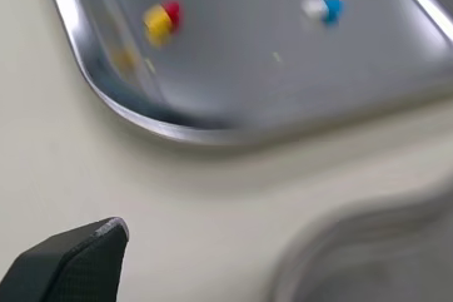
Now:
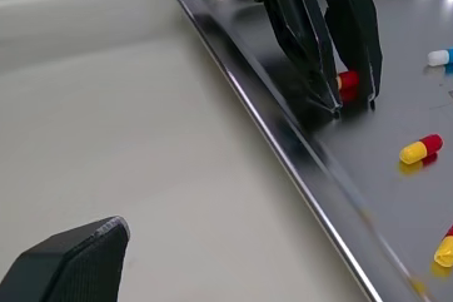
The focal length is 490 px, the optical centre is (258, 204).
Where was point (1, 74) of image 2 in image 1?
out of view
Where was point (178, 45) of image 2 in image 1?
out of view
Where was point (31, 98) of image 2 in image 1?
out of view
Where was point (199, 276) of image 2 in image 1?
out of view
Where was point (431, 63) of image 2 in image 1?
out of view
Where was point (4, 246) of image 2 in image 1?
out of view
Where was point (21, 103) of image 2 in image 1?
out of view
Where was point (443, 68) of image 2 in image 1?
out of view
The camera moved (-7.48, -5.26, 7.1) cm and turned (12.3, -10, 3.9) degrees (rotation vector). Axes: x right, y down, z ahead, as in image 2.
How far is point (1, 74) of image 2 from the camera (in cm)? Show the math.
In image 1: out of view, so can't triangulate
Depth by eye: about 24.4 cm
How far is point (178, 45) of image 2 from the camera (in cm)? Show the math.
In image 1: out of view, so can't triangulate
Depth by eye: about 25.6 cm
